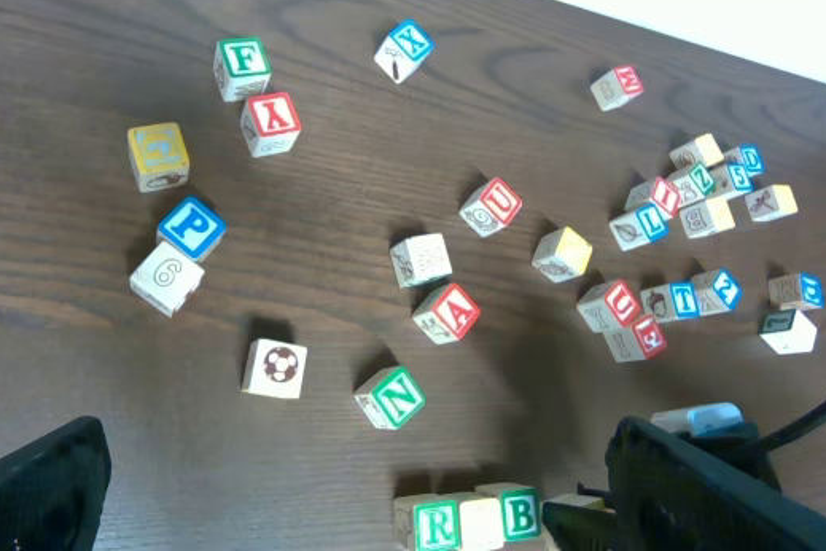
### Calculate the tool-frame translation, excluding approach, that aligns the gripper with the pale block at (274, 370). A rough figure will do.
left 46 millimeters / down 116 millimeters

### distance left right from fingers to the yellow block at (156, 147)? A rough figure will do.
left 119 millimeters

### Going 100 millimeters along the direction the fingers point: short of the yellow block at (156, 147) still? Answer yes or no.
yes

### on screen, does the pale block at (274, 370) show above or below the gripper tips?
above

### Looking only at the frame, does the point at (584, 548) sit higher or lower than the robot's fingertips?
lower

